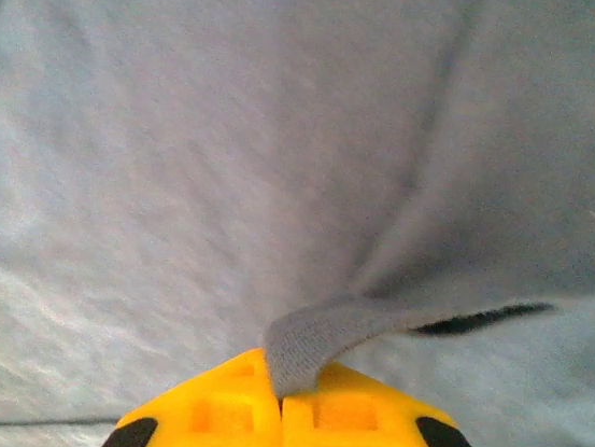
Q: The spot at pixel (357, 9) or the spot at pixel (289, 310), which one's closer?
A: The spot at pixel (357, 9)
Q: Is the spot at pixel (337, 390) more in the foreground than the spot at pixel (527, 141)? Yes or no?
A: Yes
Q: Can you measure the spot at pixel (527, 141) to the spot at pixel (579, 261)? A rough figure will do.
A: Around 3 centimetres
